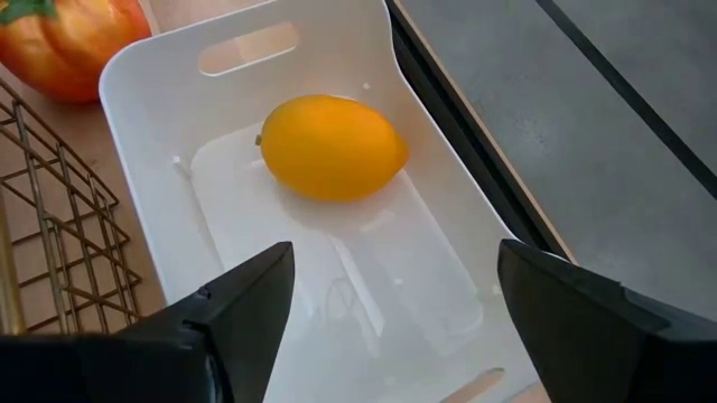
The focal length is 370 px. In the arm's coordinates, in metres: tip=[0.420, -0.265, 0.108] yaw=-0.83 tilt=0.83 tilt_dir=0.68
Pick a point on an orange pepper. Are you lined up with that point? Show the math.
Orange pepper: pixel (67, 45)
Going straight down, the gripper lands at: (366, 320)
Offset right in the picture ≈ -0.167 m
Offset up in the picture ≈ 0.133 m
Picture right, in the arm's axes = (cos(yaw), sin(yaw)) = (cos(-0.83), sin(-0.83)) = (0.675, -0.738)
Picture up, in the arm's axes = (-sin(yaw), cos(yaw)) = (0.738, 0.675)
Move = offset right × picture right + offset up × picture up = -0.167 × (0.675, -0.738) + 0.133 × (0.738, 0.675) = (-0.015, 0.213) m
New position = tip + move = (0.420, -0.265) + (-0.015, 0.213) = (0.405, -0.052) m
Length of the move = √((-0.015)² + 0.213²) = 0.214 m
Lined up (within 0.02 m)? 0.214 ≥ 0.02, so no
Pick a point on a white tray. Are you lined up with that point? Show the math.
White tray: pixel (370, 279)
Going straight down, the gripper lands at: (366, 320)
Offset right in the picture ≈ 0.003 m
Offset up in the picture ≈ 0.023 m
Picture right, in the arm's axes = (cos(yaw), sin(yaw)) = (cos(-0.83), sin(-0.83)) = (0.675, -0.738)
Picture up, in the arm's axes = (-sin(yaw), cos(yaw)) = (0.738, 0.675)
Move = offset right × picture right + offset up × picture up = 0.003 × (0.675, -0.738) + 0.023 × (0.738, 0.675) = (0.019, 0.013) m
New position = tip + move = (0.420, -0.265) + (0.019, 0.013) = (0.439, -0.252) m
Length of the move = √(0.019² + 0.013²) = 0.023 m
Lined up (within 0.02 m)? 0.023 ≥ 0.02, so no
